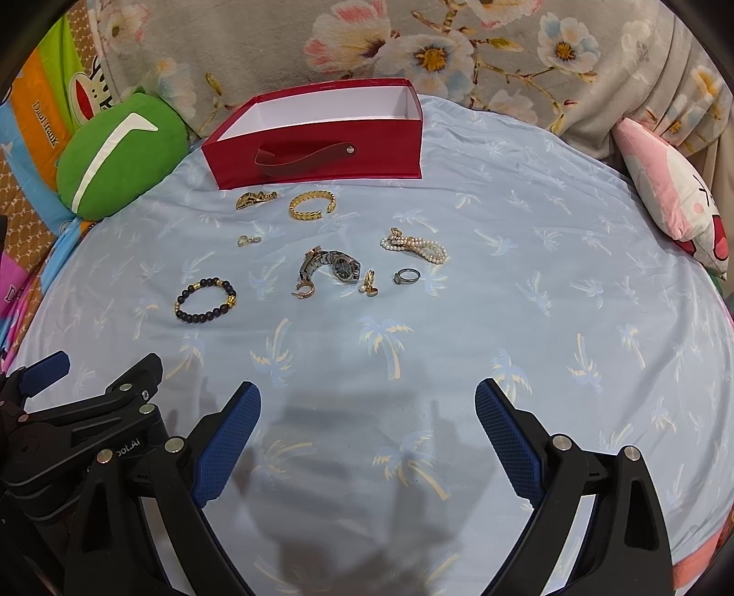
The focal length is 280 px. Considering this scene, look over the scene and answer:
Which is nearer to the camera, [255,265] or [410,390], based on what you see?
[410,390]

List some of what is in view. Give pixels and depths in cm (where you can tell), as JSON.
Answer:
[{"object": "pink cushion", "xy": [675, 202]}, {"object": "pearl bracelet", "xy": [414, 245]}, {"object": "silver watch", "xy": [333, 266], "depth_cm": 26.7}, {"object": "small ring", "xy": [407, 276]}]

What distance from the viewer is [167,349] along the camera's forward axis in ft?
0.714

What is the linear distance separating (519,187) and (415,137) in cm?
18.7

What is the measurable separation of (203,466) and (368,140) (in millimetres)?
381

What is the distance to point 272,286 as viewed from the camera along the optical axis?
0.852 ft

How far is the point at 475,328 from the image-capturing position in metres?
0.225

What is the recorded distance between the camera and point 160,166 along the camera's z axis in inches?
17.94

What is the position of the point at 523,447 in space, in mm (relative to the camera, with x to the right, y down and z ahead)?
(47, 42, 70)

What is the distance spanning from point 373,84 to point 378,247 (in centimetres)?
40.9

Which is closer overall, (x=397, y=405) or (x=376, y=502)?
(x=376, y=502)

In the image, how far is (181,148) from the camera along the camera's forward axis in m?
0.490

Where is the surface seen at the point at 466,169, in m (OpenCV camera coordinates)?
(0.158, -0.225, 0.402)

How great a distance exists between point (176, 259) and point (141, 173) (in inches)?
14.80

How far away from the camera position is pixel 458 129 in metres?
0.452

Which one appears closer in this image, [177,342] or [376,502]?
[376,502]

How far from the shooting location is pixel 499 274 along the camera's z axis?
0.262 meters

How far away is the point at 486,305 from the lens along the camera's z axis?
239 millimetres
